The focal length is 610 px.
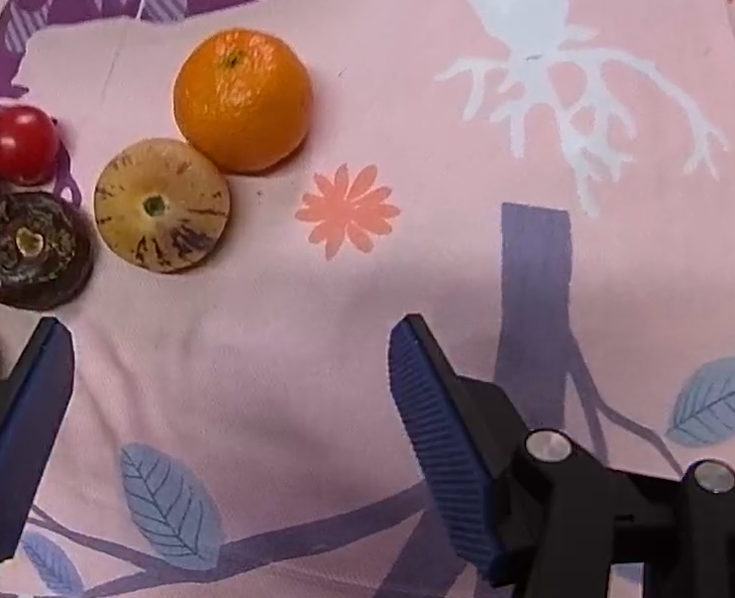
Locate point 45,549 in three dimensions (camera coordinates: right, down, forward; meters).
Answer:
(-0.100, 0.090, 0.172)

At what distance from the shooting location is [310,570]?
17.1cm

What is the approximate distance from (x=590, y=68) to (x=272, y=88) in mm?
118

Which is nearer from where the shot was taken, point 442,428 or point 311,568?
point 442,428

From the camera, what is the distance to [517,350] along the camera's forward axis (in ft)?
0.605

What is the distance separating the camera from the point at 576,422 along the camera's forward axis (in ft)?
0.584

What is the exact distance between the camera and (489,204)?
0.640 feet

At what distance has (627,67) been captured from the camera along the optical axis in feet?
0.661

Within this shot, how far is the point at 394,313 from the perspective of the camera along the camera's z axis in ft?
0.620

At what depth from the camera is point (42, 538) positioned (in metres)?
0.173

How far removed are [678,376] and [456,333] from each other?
0.076 m

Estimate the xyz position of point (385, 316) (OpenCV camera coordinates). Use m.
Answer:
(0.006, 0.006, 0.189)

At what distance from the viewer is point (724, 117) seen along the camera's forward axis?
7.57 inches

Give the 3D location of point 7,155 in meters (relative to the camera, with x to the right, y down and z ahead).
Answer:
(-0.130, -0.049, 0.188)

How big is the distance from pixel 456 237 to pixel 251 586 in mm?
125

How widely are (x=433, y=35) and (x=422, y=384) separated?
154mm

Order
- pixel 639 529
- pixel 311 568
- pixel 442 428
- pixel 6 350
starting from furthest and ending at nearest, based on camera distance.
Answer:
pixel 6 350 → pixel 311 568 → pixel 442 428 → pixel 639 529

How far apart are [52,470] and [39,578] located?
0.040 metres

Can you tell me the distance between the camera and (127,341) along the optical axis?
0.622ft

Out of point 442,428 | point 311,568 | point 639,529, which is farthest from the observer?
point 311,568

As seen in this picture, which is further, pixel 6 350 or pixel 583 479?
pixel 6 350

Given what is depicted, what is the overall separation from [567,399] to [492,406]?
3.71 inches

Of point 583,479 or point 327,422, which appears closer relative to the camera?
point 583,479
